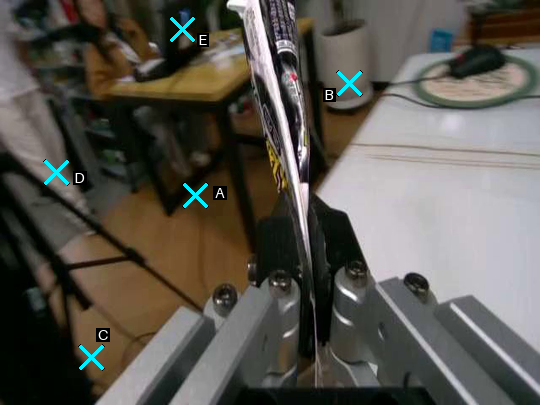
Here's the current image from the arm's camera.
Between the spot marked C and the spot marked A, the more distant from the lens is the spot marked A.
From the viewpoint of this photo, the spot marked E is 142 centimetres away.
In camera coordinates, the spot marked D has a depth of 196 centimetres.
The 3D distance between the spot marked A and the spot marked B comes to 137 centimetres.
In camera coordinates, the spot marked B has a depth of 217 centimetres.
